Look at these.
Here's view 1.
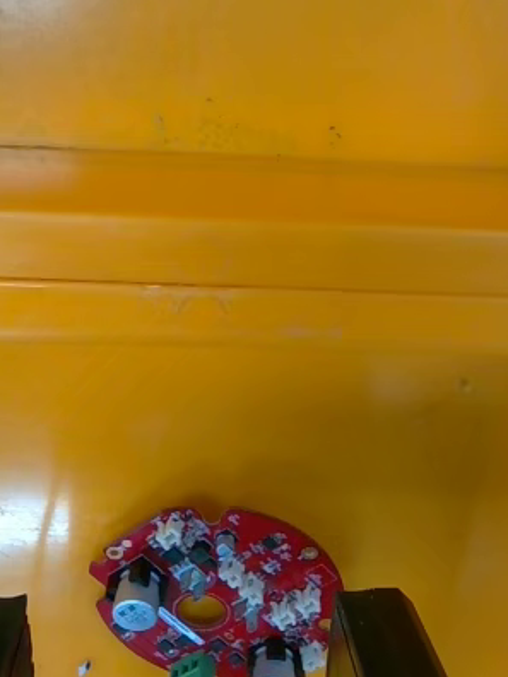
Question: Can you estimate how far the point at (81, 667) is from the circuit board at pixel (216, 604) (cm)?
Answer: 6

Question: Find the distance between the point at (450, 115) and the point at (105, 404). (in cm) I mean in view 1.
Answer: 14

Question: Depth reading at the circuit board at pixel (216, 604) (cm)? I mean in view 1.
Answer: 26

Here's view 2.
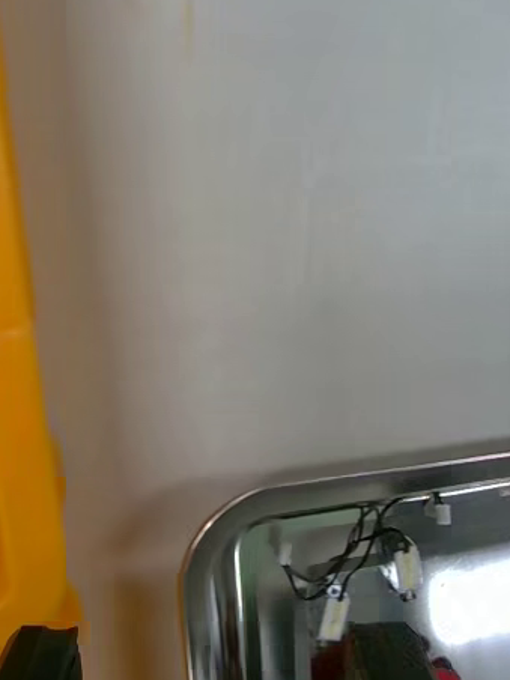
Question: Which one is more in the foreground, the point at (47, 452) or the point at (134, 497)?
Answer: point at (47, 452)

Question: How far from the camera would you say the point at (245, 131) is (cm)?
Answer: 23

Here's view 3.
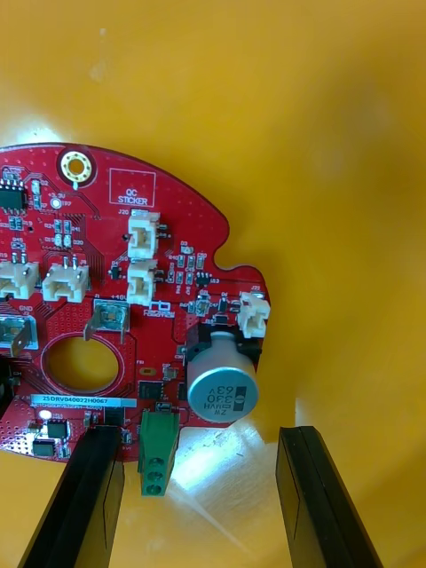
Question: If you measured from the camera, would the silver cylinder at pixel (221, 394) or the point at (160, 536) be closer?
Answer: silver cylinder at pixel (221, 394)

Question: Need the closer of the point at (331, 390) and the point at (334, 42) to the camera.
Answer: point at (334, 42)

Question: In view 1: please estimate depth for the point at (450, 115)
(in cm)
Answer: 20

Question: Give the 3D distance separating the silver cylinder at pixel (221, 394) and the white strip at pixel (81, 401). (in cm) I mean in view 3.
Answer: 4

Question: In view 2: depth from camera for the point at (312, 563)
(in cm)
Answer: 26

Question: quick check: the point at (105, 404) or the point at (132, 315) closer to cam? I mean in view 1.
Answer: point at (132, 315)

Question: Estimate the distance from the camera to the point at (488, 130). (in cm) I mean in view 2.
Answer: 25

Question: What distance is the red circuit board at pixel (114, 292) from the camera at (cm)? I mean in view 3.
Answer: 8

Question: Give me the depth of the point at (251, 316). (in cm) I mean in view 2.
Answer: 24

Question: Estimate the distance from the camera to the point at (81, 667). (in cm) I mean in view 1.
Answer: 27

